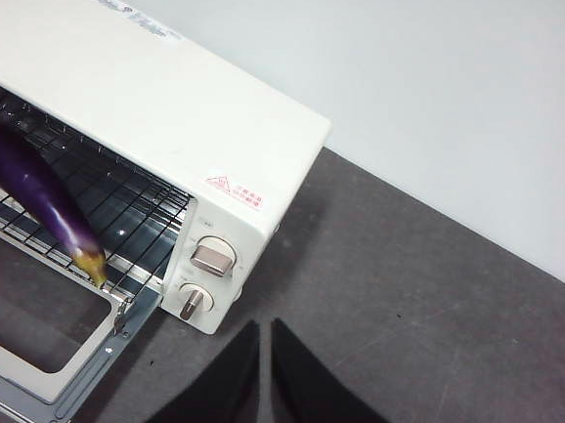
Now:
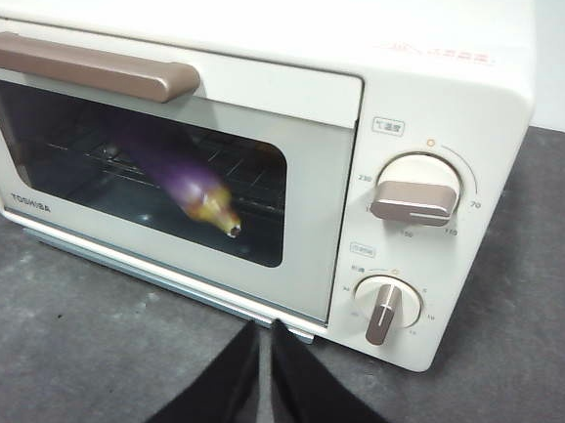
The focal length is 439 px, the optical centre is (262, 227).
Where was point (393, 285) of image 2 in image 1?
[199, 291]
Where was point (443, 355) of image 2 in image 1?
[230, 323]
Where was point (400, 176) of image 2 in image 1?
[208, 245]
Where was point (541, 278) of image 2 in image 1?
[305, 282]
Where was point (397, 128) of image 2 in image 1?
[209, 225]
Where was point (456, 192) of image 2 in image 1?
[233, 261]
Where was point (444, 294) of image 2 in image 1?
[224, 301]
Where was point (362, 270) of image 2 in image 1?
[185, 279]
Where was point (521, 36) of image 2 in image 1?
[290, 181]
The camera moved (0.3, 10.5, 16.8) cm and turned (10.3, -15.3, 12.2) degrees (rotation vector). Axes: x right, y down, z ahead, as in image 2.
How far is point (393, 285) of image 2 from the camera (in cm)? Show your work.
In image 1: (199, 291)
Lens distortion: small
Without the rotation = (199, 291) rotated by (-10.3, 15.3, -12.2) degrees = (341, 375)
Disparity in y = 375 - 285 = 90 px
Pixels from centre = 375 - 227 = 148 px
Depth = (focal length * move down - pixels from centre * move ahead) / disparity = (439 * 10.5 - 148 * 16.8) / 90 = (4609.5 - 2486.4) / 90 = 2123.1 / 90 = 23.6 cm
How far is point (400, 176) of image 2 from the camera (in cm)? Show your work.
In image 1: (208, 245)
Lens distortion: small
Without the rotation = (208, 245) rotated by (-10.3, 15.3, -12.2) degrees = (339, 324)
Disparity in y = 324 - 176 = 148 px
Pixels from centre = 324 - 227 = 97 px
Depth = (focal length * move down - pixels from centre * move ahead) / disparity = (439 * 10.5 - 97 * 16.8) / 148 = (4609.5 - 1629.6) / 148 = 2979.9 / 148 = 20.1 cm
